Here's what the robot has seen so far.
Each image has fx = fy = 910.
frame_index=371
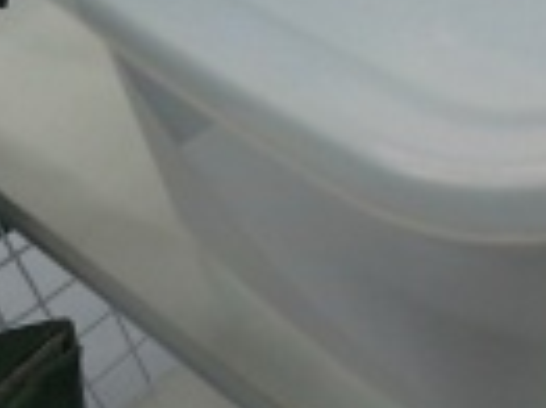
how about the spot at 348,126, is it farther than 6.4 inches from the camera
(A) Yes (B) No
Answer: B
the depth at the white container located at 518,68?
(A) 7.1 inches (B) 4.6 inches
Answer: B
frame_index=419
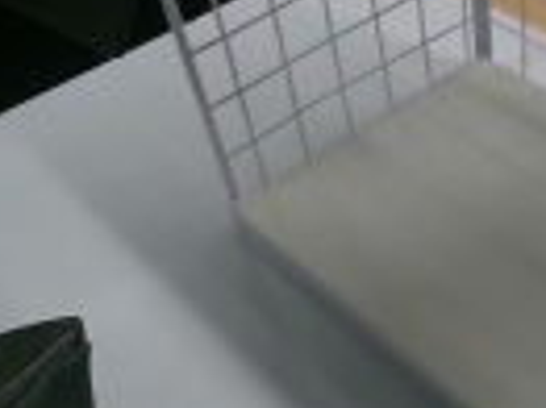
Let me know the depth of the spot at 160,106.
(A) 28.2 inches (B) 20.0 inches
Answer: B
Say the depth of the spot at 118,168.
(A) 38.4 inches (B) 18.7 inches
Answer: B
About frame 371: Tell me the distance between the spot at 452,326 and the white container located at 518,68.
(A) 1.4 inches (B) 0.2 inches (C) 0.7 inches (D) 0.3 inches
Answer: A
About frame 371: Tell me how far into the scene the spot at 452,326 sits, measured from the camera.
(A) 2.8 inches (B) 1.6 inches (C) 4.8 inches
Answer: C
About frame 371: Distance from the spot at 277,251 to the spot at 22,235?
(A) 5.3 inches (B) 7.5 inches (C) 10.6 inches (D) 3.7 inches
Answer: D
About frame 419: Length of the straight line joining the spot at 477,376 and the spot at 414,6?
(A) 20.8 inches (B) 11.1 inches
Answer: B
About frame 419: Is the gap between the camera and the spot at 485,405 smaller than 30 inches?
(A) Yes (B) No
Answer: A
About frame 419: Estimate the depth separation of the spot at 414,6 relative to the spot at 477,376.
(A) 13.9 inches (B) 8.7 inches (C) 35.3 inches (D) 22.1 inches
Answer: B
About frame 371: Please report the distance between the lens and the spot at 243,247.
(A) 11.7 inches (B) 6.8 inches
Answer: B
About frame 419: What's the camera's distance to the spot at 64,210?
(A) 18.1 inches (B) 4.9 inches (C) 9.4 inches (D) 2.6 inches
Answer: A
